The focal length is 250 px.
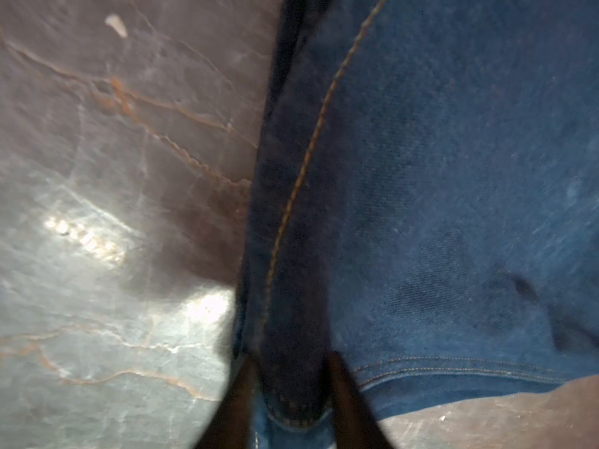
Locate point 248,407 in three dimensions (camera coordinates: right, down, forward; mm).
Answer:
(-14, 47, 68)

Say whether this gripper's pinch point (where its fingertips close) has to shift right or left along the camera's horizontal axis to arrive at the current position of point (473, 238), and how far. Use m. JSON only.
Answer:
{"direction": "right", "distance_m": 0.093}

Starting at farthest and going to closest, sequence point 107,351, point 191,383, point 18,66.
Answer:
point 191,383 → point 107,351 → point 18,66

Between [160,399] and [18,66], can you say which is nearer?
[18,66]

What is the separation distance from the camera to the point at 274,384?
0.085 meters

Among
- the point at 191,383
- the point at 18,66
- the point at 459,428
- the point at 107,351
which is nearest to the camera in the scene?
the point at 18,66

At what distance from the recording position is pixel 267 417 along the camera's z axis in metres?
0.083

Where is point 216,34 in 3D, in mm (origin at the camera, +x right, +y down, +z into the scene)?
(-29, -61, 85)

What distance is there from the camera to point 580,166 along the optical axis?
151mm

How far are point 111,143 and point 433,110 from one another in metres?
0.121

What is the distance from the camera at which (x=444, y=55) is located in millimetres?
98

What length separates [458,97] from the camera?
0.105 metres

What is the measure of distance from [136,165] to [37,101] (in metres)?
0.030

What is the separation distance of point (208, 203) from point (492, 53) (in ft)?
0.423

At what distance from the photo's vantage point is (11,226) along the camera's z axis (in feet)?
0.260

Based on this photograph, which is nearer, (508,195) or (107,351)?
(107,351)

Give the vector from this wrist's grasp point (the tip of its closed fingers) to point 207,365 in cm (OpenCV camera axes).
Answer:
(-4.3, 1.6, 2.8)

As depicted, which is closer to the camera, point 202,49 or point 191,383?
point 202,49

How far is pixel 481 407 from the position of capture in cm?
25.8

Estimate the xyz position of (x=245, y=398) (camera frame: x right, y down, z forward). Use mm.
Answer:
(-15, 46, 71)

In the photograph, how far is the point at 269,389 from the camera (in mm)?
84

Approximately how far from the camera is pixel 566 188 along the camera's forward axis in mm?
152

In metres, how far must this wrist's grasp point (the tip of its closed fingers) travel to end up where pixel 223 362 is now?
0.050

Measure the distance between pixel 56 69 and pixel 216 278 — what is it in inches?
3.32

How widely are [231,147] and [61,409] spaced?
4.90 inches

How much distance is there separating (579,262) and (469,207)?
0.416 feet

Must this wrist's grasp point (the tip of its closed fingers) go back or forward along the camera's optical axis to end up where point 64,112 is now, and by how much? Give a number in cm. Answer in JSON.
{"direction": "back", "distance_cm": 1.9}
